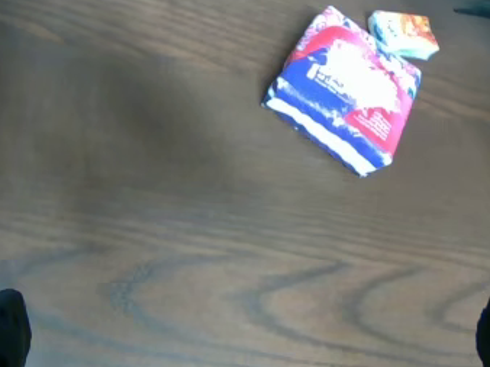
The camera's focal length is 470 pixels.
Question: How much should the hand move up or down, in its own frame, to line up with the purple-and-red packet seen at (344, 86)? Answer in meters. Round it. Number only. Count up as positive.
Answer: -0.08

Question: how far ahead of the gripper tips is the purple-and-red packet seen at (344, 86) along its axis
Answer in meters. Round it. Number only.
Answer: 0.37

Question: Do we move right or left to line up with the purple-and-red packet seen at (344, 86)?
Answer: right

